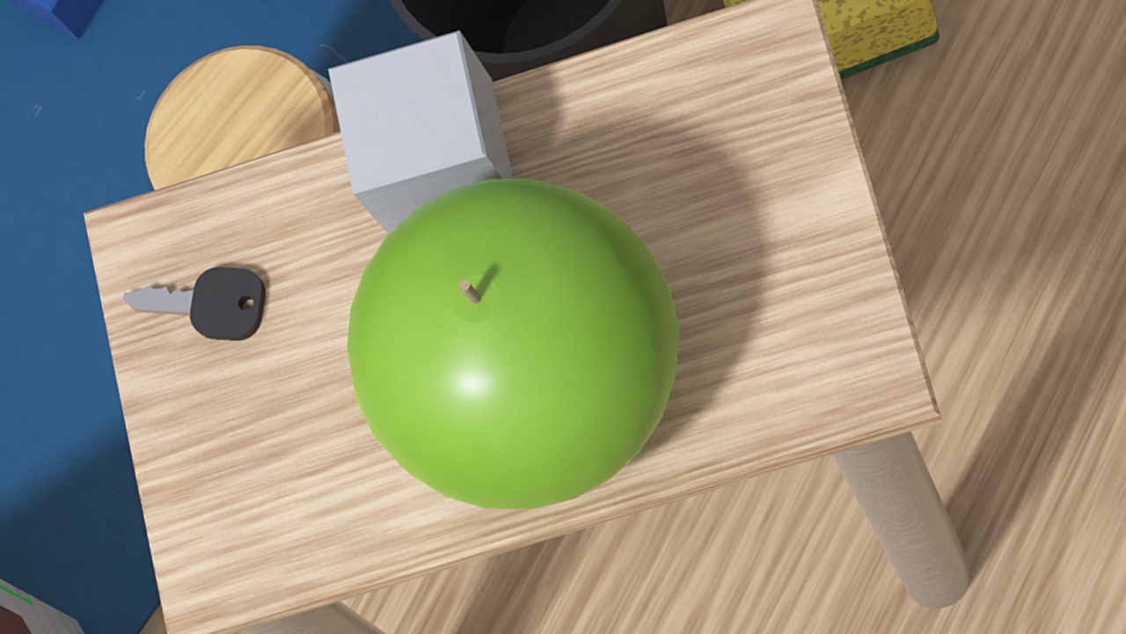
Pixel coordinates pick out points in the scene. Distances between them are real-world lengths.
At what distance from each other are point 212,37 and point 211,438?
29.2cm

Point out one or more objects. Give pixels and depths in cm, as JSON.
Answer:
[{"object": "key", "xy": [210, 303], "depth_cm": 76.8}]

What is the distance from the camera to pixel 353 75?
0.74 metres

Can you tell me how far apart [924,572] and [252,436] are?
0.709ft

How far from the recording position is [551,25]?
0.99 meters

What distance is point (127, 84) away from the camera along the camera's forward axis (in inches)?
40.39

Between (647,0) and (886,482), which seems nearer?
(886,482)

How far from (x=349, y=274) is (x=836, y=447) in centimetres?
13.2

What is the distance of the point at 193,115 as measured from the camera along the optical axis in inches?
35.27

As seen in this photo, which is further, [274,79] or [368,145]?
[274,79]

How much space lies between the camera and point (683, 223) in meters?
0.75

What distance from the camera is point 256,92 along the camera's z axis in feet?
2.93

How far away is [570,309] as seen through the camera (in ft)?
2.23

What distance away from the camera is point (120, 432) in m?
0.99

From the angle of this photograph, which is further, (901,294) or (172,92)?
(172,92)

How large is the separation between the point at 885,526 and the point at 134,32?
350 millimetres

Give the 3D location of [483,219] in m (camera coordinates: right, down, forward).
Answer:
(-0.018, -0.022, 0.689)

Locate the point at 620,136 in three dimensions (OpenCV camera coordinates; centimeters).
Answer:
(1.4, -4.5, 76.1)
